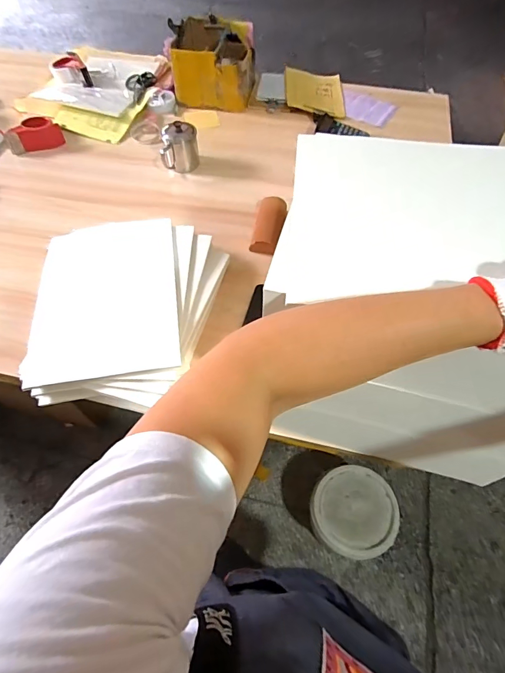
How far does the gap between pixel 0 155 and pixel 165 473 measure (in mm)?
1264

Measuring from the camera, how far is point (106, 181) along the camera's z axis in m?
1.076

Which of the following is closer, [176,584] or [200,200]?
[176,584]

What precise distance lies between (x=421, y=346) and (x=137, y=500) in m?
0.222

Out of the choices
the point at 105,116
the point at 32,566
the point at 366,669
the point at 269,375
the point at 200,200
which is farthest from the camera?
the point at 105,116

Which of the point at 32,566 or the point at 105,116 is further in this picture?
the point at 105,116

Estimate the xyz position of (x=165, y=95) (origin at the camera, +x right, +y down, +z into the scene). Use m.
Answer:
(-0.276, -0.766, 1.249)

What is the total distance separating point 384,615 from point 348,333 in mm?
1343

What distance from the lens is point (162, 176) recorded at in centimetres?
108.7

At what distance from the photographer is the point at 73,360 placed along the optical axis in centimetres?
69.4

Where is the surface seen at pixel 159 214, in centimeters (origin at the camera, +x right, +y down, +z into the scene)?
(-24.7, -32.3, 104.0)

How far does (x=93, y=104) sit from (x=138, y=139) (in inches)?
8.48

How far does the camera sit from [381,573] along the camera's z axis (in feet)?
4.253

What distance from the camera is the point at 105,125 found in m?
1.168

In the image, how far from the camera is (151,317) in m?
0.748

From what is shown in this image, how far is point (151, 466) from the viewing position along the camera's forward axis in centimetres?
19.8

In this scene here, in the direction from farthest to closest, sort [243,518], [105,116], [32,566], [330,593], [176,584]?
[243,518], [105,116], [330,593], [176,584], [32,566]

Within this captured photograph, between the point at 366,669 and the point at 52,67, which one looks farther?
the point at 52,67

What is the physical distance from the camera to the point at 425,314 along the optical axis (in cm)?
29.3

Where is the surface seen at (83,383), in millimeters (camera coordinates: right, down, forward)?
(-293, 81, 681)

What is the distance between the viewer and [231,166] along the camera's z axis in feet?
3.569

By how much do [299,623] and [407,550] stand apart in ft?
4.050

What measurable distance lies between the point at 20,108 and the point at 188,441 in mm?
1464
